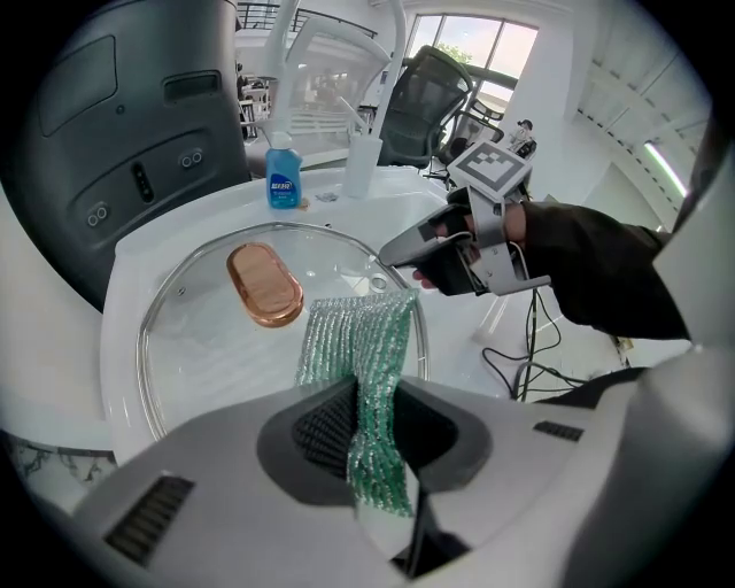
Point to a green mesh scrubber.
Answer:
[360,334]

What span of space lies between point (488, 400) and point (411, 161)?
108.5 cm

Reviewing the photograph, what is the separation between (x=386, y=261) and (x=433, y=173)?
2.424 meters

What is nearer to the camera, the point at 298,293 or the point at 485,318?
the point at 298,293

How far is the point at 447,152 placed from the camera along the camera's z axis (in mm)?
1480

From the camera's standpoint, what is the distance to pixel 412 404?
0.251ft

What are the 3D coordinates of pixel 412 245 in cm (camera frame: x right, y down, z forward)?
(5.1, -5.4, 19.0)

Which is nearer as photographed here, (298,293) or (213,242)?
(298,293)

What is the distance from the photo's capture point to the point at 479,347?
194mm

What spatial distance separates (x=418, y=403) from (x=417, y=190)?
48.6 centimetres

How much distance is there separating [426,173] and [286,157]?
239.6 centimetres

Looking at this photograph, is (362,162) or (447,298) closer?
(447,298)

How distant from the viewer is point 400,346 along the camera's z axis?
0.327 feet

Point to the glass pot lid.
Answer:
(207,346)

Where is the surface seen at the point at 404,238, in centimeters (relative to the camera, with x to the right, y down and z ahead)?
(4.2, -6.4, 19.4)

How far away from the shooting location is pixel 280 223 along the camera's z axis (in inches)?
9.11

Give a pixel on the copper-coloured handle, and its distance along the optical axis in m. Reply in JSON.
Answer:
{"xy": [265, 284], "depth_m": 0.100}

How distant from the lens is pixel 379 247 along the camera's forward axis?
1.460 ft

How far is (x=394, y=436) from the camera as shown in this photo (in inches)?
3.61

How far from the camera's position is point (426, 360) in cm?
16.7
